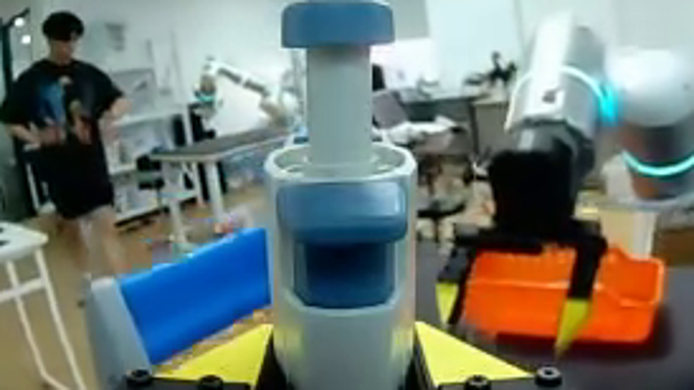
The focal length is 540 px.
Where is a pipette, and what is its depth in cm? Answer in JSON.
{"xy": [343, 333], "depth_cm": 8.8}
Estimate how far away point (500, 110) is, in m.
4.10
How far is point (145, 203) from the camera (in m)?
4.70
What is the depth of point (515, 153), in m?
0.42
